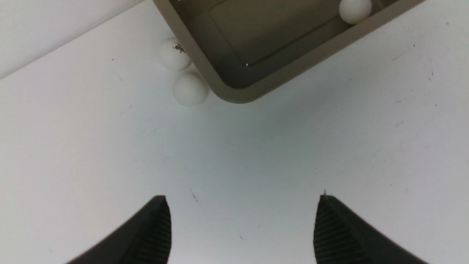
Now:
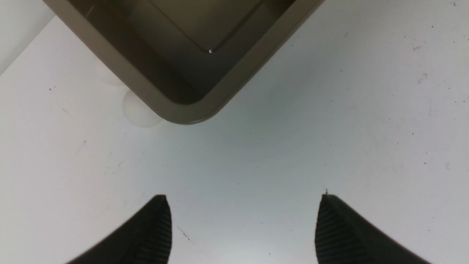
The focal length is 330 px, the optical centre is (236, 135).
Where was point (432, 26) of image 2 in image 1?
[413, 90]
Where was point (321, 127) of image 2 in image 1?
[318, 141]
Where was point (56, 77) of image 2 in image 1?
[122, 51]
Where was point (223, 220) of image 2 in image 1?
[227, 192]
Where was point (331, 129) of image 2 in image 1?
[326, 144]
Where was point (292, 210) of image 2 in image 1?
[283, 197]
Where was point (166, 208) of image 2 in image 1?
on the gripper
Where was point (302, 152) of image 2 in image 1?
[300, 155]
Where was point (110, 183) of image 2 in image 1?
[143, 142]
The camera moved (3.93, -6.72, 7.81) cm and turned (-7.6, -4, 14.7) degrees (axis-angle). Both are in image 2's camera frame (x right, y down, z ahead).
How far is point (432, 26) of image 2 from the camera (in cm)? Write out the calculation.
In image 1: (413, 90)
Lens distortion: small
With the camera's turn undone = (413, 90) rotated by (7.6, 4, -14.7) degrees = (426, -9)
Disparity in y = -9 - 26 = -35 px
Pixels from centre = -9 - 135 = -144 px
Depth = (focal length * move down - pixels from centre * move ahead) / disparity = (330 * (-6.72) - (-144) * 7.81) / (-35) = (-2217.6 - (-1124.64)) / (-35) = -1092.96 / (-35) = 31.2 cm
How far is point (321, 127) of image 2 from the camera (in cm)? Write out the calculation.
In image 1: (318, 141)
Lens distortion: small
With the camera's turn undone = (318, 141) rotated by (7.6, 4, -14.7) degrees = (337, 72)
Disparity in y = 72 - 127 = -55 px
Pixels from centre = 72 - 135 = -63 px
Depth = (focal length * move down - pixels from centre * move ahead) / disparity = (330 * (-6.72) - (-63) * 7.81) / (-55) = (-2217.6 - (-492.03)) / (-55) = -1725.57 / (-55) = 31.4 cm
